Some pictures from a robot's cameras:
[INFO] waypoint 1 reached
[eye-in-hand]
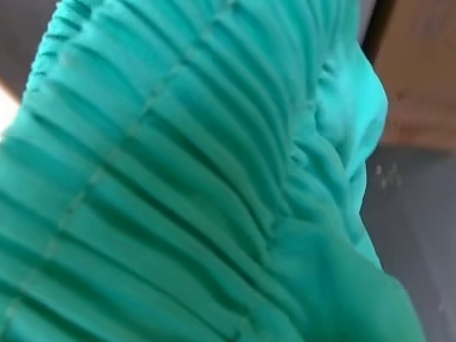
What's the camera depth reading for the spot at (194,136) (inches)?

3.0 inches

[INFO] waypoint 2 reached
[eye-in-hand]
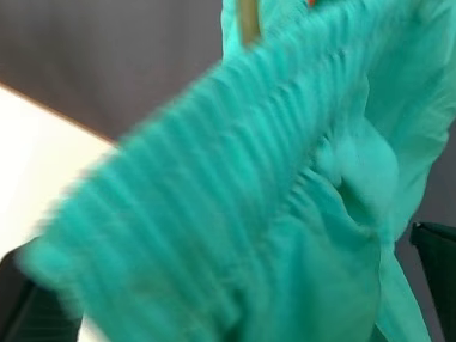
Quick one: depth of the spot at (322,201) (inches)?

3.5 inches

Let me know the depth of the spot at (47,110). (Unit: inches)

13.3 inches

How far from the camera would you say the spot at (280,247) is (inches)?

3.3 inches

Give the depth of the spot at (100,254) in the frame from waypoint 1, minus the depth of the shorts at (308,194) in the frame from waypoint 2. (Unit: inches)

-0.9 inches

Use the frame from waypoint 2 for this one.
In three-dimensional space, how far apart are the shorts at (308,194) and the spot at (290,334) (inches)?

1.0 inches

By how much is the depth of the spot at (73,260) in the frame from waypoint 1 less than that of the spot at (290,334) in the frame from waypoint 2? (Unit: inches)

0.8 inches

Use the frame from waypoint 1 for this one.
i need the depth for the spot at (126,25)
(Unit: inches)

3.0 inches

